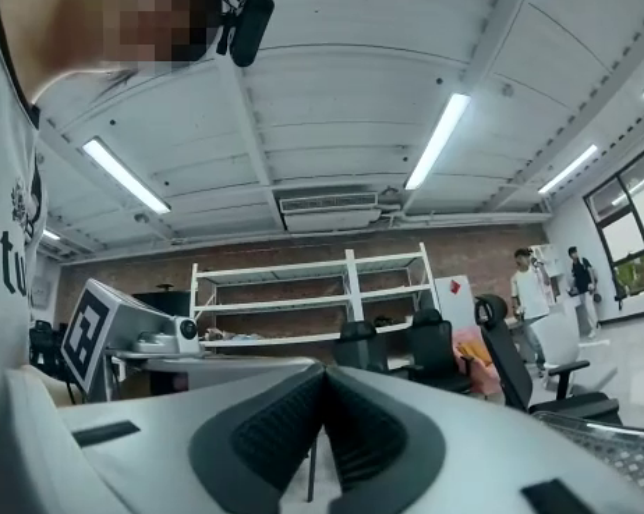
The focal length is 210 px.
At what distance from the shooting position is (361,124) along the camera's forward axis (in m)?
1.73

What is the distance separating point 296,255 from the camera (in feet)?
10.01

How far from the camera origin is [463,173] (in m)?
2.42

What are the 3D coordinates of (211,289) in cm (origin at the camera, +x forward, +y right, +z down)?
(276.3, -157.2, 45.2)

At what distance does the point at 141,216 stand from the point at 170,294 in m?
1.04

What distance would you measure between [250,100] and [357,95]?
86.4 centimetres

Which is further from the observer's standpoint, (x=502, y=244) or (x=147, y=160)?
(x=502, y=244)

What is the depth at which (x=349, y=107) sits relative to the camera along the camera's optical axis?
1560mm

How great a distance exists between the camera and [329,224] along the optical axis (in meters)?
2.90

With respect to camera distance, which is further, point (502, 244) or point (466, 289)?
point (502, 244)

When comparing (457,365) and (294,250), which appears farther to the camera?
(294,250)

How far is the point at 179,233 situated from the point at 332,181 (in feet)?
8.79

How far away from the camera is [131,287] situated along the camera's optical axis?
2853 millimetres

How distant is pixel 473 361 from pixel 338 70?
2.58m

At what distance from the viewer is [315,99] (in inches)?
57.99

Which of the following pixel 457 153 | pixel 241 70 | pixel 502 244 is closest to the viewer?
pixel 241 70

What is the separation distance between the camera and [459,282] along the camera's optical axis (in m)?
2.29

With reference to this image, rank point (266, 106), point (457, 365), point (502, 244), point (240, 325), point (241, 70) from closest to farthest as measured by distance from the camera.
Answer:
point (241, 70) → point (266, 106) → point (457, 365) → point (240, 325) → point (502, 244)

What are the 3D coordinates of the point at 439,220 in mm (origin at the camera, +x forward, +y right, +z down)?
(2901, 1783, -554)

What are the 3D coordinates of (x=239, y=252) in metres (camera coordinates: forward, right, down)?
(3.069, -1.261, -0.065)

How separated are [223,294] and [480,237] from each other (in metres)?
4.27

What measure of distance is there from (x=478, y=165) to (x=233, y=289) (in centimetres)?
378.2

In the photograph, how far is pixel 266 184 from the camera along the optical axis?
7.044 feet
